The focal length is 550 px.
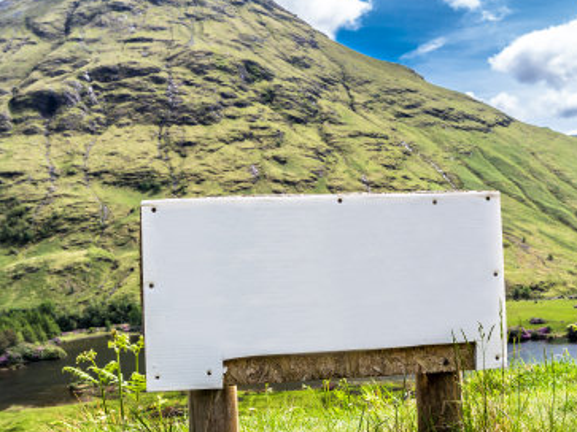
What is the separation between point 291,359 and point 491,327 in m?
1.56

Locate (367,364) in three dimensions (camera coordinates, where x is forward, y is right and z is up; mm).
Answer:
(4185, 619, -1155)

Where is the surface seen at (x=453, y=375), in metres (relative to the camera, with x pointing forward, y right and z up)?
(4.39, 1.36, -1.31)

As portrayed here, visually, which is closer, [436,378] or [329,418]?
[436,378]

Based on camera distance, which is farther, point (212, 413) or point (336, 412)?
point (336, 412)

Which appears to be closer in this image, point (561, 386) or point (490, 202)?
point (490, 202)

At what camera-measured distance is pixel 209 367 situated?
4.03 metres

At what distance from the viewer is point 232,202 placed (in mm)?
4022

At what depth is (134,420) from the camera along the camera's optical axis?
18.6ft

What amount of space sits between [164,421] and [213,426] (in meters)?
0.93

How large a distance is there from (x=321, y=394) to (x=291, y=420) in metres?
0.64

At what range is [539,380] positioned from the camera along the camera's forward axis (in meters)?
8.32

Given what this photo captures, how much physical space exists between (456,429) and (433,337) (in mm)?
822

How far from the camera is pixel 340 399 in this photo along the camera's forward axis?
24.4 ft

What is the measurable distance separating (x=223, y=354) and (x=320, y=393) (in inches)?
122

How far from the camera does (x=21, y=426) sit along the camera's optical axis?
254 ft

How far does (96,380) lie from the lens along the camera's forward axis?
6.15 metres

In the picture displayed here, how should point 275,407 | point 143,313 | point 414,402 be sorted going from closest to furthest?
point 143,313
point 414,402
point 275,407

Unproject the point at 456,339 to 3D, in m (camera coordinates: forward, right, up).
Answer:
(4.22, 1.33, -0.98)

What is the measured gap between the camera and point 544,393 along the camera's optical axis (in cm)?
723

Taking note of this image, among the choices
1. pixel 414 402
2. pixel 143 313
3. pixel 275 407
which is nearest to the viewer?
pixel 143 313

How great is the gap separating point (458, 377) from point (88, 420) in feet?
18.8

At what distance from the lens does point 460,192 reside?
13.8 feet
